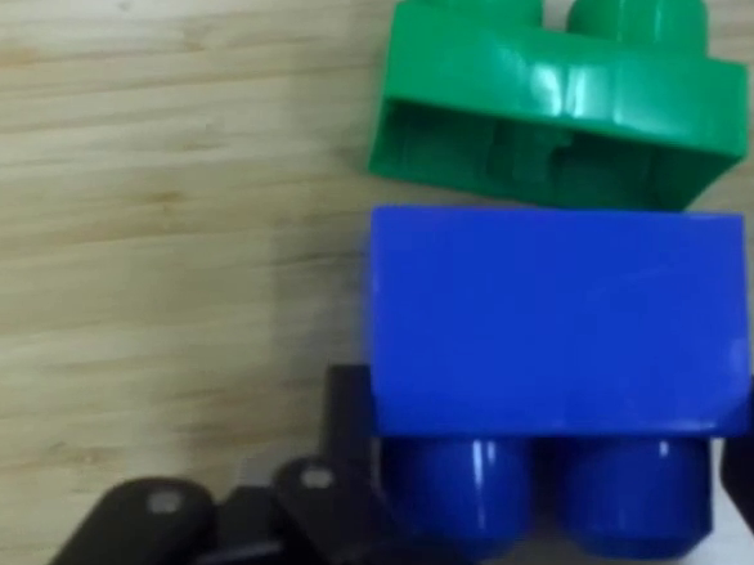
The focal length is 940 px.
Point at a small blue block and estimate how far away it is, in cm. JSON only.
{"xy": [553, 314], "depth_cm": 15.0}
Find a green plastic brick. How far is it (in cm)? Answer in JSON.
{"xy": [582, 119], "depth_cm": 15.5}
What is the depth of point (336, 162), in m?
0.183
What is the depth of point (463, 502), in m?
0.148
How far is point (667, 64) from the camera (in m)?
0.159
